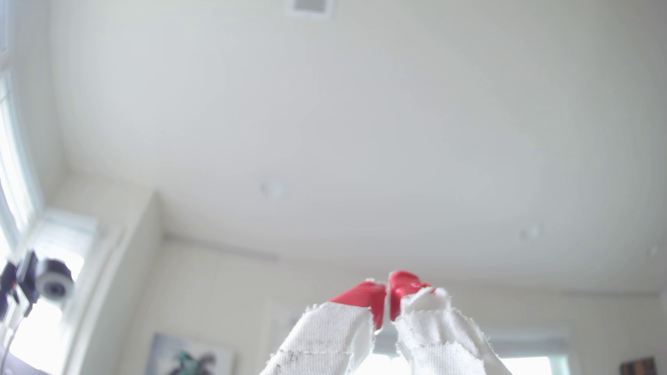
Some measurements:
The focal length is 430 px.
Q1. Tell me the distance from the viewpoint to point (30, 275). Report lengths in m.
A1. 0.34

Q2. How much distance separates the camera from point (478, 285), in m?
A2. 2.42

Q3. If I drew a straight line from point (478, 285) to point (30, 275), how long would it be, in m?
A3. 2.41

